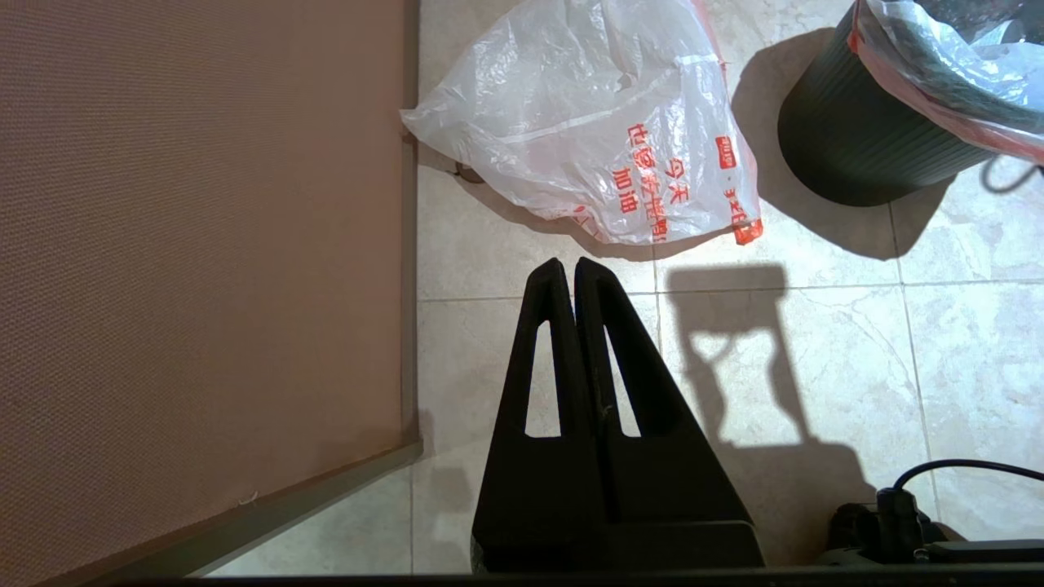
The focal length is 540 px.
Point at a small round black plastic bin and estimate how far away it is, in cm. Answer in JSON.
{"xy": [856, 151], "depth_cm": 57.6}
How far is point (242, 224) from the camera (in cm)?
33.6
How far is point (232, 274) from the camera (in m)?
0.326
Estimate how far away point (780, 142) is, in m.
0.699
